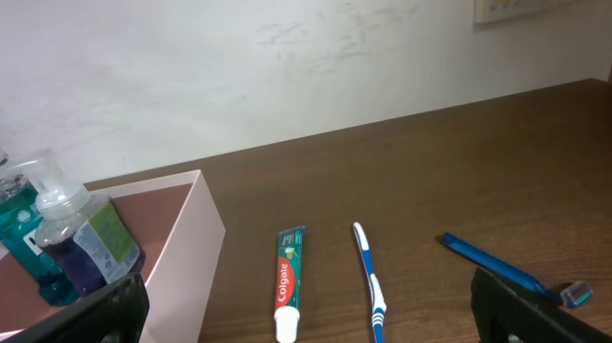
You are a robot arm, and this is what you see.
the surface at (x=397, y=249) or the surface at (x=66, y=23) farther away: the surface at (x=66, y=23)
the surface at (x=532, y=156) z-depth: 42.5 centimetres
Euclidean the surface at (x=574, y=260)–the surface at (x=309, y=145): 40.4 centimetres
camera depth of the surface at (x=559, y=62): 58.7 centimetres
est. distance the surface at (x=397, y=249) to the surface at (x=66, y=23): 61.0 centimetres
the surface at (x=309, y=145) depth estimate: 58.8 centimetres
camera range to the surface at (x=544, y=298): 25.1 centimetres
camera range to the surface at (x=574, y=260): 27.6 centimetres
